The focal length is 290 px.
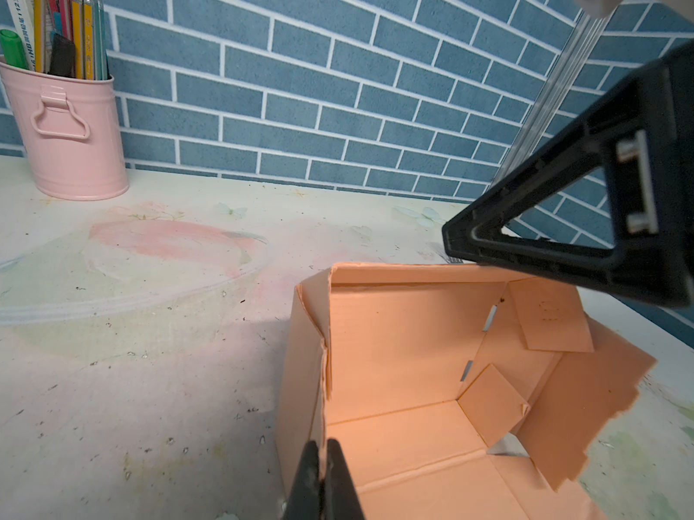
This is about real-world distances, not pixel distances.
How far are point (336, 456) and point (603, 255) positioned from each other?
11.9 cm

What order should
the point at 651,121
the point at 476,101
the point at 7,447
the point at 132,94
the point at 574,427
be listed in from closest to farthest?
the point at 651,121 < the point at 7,447 < the point at 574,427 < the point at 132,94 < the point at 476,101

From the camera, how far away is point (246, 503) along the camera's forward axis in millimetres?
144

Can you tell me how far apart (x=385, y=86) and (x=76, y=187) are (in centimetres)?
48.5

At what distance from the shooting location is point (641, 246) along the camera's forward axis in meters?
0.099

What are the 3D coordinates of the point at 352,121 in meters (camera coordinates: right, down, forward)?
(0.006, -0.230, 0.551)

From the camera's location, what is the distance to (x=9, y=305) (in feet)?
0.638

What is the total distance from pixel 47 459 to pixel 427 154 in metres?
0.691

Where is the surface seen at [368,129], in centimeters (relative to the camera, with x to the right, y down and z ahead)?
(3.7, -22.5, 57.4)

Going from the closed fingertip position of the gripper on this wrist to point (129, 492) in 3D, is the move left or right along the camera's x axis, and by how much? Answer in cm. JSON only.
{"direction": "left", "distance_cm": 10.3}

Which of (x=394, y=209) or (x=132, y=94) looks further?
(x=394, y=209)

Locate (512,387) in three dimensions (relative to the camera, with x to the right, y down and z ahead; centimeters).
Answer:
(10.9, 8.1, 20.1)

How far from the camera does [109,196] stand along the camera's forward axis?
0.343 m

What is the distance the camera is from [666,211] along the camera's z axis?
0.092 m

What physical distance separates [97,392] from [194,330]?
0.072 metres

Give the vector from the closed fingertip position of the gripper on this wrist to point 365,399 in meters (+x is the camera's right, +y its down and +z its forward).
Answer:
(0.021, 0.030, 0.103)

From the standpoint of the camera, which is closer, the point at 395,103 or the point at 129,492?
the point at 129,492

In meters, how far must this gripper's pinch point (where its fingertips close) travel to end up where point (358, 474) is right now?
0.106

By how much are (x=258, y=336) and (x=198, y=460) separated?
0.099 meters

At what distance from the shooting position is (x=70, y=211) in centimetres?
30.5

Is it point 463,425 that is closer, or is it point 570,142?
point 570,142

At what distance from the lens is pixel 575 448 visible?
0.579ft

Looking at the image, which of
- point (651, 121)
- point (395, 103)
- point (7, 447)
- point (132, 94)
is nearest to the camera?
point (651, 121)

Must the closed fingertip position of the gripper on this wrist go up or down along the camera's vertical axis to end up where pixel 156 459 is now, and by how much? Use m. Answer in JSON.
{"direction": "down", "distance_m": 0.047}

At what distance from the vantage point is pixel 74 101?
0.936 ft

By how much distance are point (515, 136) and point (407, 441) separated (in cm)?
75.2

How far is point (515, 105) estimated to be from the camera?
696 mm
